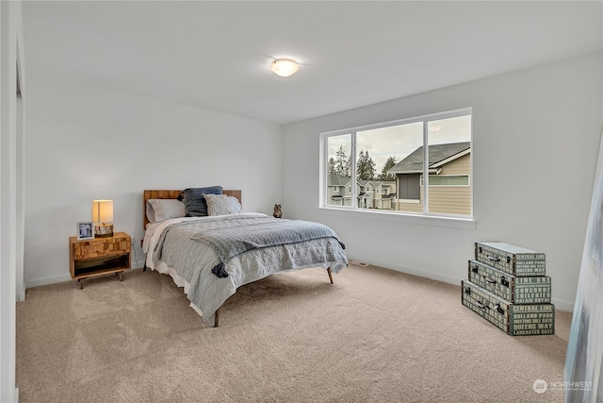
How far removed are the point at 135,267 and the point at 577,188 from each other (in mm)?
5107

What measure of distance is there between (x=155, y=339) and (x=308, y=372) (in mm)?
1203

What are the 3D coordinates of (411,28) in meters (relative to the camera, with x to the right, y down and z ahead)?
(0.84, -1.32, 2.21)

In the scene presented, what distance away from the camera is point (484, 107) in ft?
10.5

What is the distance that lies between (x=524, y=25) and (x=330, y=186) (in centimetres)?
329

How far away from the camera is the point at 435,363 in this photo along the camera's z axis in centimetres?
191

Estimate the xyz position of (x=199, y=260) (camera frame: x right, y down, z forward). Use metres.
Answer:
(-0.91, 0.53, 2.56)

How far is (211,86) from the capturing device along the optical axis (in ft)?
11.6

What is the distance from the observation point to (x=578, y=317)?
1.45m

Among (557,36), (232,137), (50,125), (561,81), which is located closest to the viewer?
(557,36)

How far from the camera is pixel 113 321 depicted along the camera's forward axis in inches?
96.3

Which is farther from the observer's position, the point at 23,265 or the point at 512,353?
the point at 23,265

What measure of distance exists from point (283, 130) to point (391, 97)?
7.71 ft

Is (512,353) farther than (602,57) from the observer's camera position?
No

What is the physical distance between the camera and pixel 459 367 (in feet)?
6.15

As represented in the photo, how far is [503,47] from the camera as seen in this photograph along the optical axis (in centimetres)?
247

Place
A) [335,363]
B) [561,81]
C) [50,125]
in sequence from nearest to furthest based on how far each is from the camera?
[335,363], [561,81], [50,125]

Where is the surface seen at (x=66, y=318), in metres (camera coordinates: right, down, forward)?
(-2.02, 1.01, 2.48)

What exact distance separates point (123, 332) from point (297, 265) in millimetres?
1560

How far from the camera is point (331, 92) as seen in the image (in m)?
3.71

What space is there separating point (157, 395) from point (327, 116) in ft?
14.1

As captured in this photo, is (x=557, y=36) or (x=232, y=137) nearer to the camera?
(x=557, y=36)

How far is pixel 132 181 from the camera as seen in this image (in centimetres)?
391
